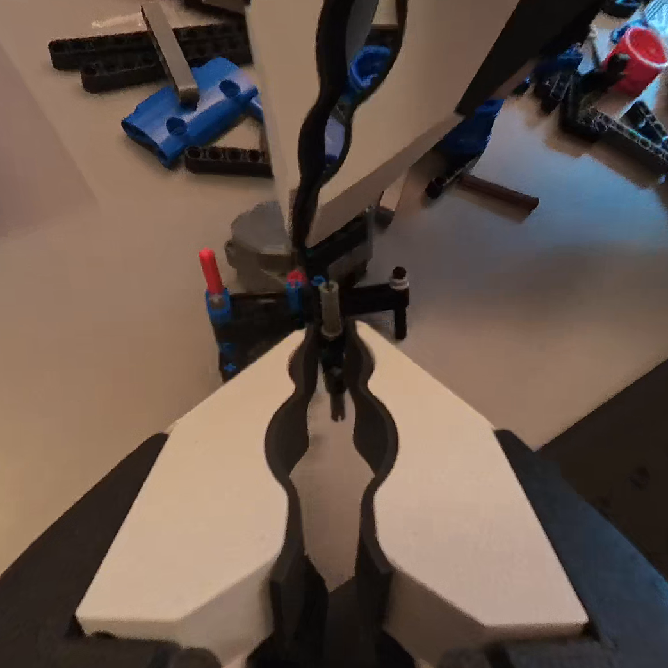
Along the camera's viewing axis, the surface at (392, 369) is 112 millimetres out.
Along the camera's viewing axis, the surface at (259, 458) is 87 millimetres out.
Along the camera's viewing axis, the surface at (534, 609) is 62 millimetres out.
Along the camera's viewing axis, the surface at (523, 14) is 114 millimetres out.
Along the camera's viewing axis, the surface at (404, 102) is 131 millimetres out.
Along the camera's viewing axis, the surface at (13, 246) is 189 millimetres out.
